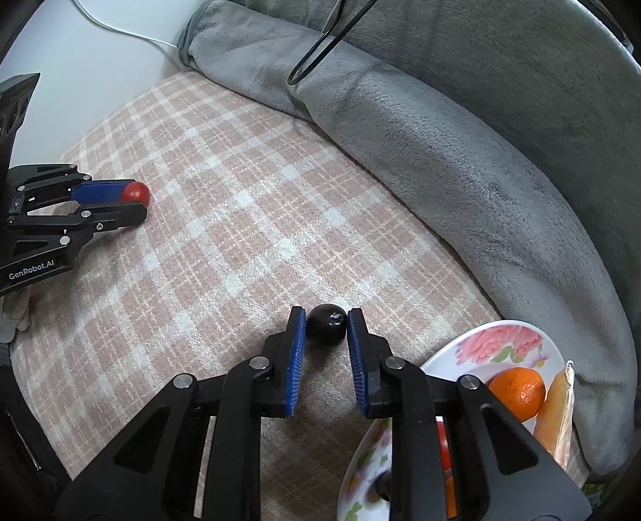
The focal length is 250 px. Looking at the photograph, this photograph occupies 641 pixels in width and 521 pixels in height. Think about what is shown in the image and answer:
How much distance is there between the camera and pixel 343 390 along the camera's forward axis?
0.126 m

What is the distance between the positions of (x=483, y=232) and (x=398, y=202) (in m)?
0.067

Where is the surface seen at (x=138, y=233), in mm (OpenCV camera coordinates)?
(-133, -18, 147)

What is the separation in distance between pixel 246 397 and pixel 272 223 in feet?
0.381

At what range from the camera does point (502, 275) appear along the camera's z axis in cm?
13.4

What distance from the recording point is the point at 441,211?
150 mm

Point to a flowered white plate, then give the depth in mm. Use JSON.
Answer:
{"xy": [475, 345], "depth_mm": 109}

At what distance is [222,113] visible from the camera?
197mm

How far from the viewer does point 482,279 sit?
0.483ft

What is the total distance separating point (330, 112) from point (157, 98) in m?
0.225

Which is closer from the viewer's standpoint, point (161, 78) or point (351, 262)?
point (351, 262)

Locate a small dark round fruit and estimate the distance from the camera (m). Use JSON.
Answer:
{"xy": [326, 331], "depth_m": 0.119}

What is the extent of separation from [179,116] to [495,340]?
320 millimetres

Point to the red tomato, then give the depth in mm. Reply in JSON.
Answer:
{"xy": [136, 193], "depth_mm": 139}

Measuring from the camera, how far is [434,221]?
0.519ft

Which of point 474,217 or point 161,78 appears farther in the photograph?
point 161,78

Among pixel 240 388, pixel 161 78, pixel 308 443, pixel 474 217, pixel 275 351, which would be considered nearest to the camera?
pixel 240 388

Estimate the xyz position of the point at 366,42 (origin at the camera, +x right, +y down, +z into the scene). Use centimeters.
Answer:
(3.8, -18.0, 14.6)

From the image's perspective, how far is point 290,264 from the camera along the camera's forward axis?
15.0 cm

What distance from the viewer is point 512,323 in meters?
0.110
